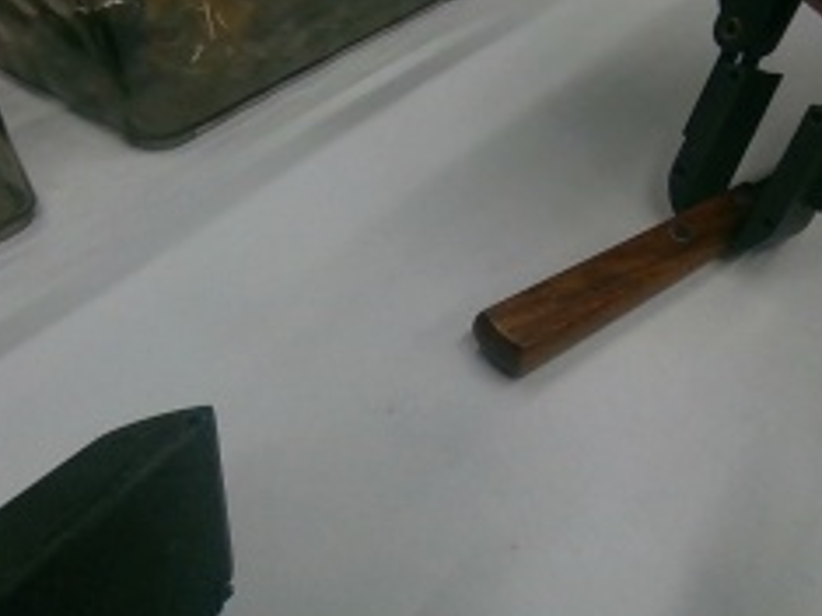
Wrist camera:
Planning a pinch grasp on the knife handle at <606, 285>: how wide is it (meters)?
0.016 m.
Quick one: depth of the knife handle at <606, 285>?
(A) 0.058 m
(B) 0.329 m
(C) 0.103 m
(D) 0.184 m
D
